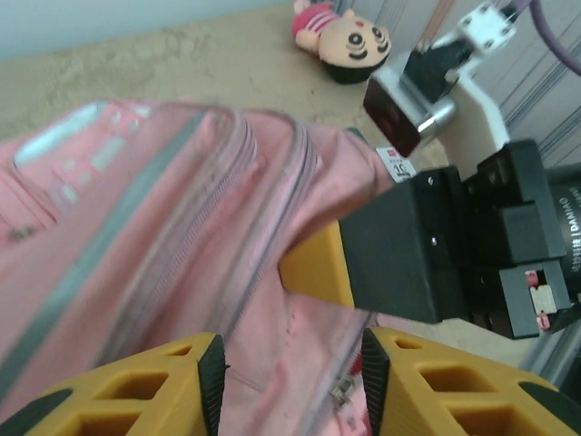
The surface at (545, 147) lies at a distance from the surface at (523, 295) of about 656 mm.
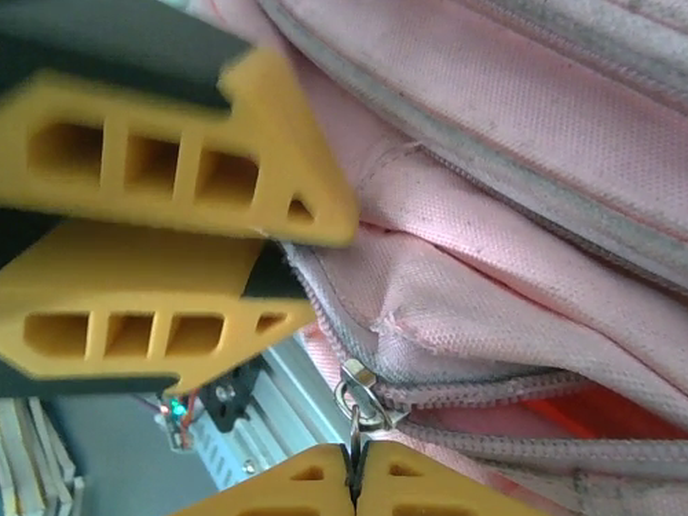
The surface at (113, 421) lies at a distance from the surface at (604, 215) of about 587 mm.
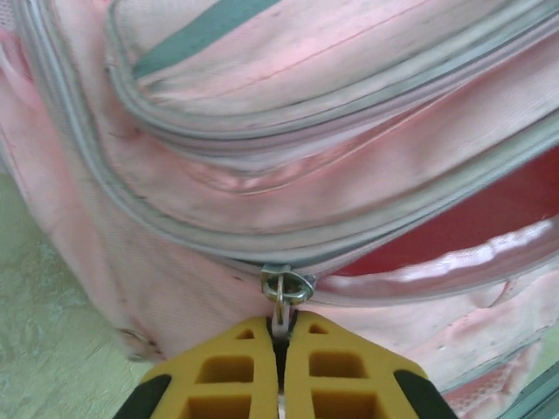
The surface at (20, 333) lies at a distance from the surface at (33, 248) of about 46 mm.
